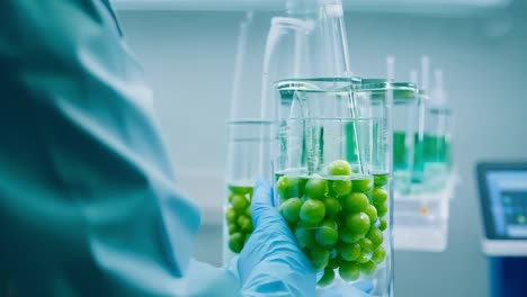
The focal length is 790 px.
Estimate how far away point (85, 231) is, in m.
0.534
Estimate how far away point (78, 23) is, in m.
0.551
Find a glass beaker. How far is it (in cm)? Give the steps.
Pixel: (243, 178)
Endpoints: (226, 262), (253, 120)
Span in pixels = √((253 - 226)² + (262 - 120)²) = 145 px
Real span ≈ 16.2 cm
Depth = focal length · real span / span in pixels = 790 · 16.2 / 145 = 88.3 cm
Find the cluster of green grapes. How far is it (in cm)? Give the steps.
Pixel: (337, 219)
Endpoints: (310, 176), (372, 273)
Span in pixels = √((372 - 310)² + (273 - 176)²) = 115 px
Real span ≈ 9.1 cm
Depth = focal length · real span / span in pixels = 790 · 9.1 / 115 = 62.5 cm
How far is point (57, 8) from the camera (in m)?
0.549
